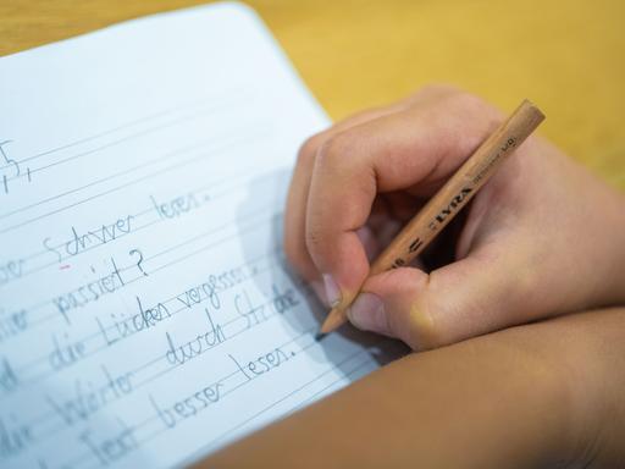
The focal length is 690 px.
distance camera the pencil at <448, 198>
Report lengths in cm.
approximately 23.3cm
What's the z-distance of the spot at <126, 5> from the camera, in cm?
approximately 29.9cm
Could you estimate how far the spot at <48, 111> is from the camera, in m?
approximately 0.244m
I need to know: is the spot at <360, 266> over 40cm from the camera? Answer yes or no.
no
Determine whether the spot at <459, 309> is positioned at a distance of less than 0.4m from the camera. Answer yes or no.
yes
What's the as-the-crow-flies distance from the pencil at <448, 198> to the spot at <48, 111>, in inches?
approximately 5.6in
